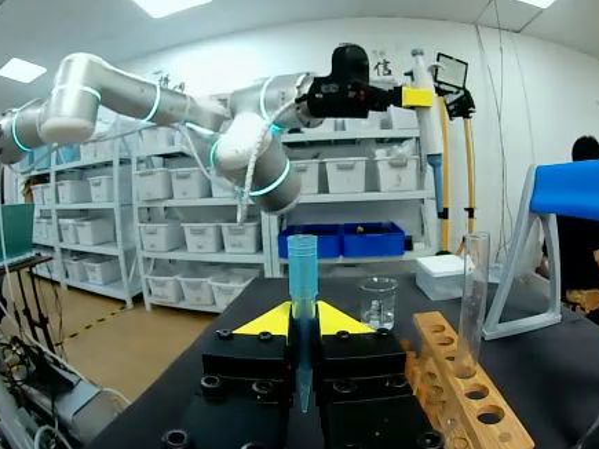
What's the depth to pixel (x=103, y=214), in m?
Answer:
2.618
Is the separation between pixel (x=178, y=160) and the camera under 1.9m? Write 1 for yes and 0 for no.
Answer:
0
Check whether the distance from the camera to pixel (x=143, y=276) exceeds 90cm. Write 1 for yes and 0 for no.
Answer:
1
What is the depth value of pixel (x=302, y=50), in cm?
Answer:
230.2
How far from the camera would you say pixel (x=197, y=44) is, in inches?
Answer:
96.2
